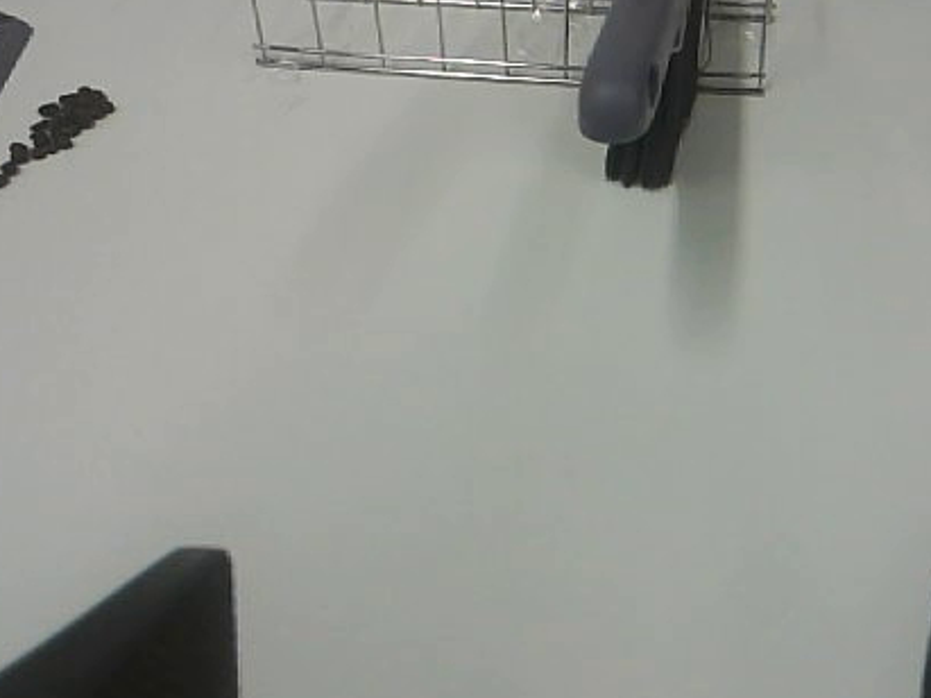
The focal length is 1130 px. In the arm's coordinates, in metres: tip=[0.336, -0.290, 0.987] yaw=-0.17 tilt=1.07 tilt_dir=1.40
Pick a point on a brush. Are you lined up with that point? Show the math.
Brush: at (653, 19)
Where the gripper would land, going straight down: below the image
Error right in the image: about 0.036 m
Error up in the image: about 0.329 m
Image right, in the arm's axes = (cos(yaw), sin(yaw)) = (cos(-0.17), sin(-0.17)) = (0.986, -0.169)
Image up, in the arm's axes = (-sin(yaw), cos(yaw)) = (0.169, 0.986)
Move = error right * image right + error up * image up = 0.036 * (0.986, -0.169) + 0.329 * (0.169, 0.986) = (0.091, 0.318) m
Target = tip + move = (0.336, -0.290) + (0.091, 0.318) = (0.427, 0.028) m
Length of the move = sqrt(0.091^2 + 0.318^2) = 0.331 m
Lined up (within 0.02 m)? 0.331 >= 0.02, so no
